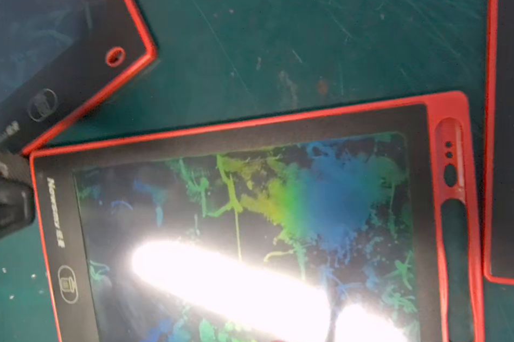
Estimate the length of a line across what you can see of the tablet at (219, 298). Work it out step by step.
Real size: about 23.0 cm
Opposite edges: (56, 317), (480, 268)
Apparent size = sqrt((480 - 56)^2 + (317 - 268)^2) = 427 px
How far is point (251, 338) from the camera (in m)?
0.186
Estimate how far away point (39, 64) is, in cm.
20.0
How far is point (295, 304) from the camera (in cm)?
17.8
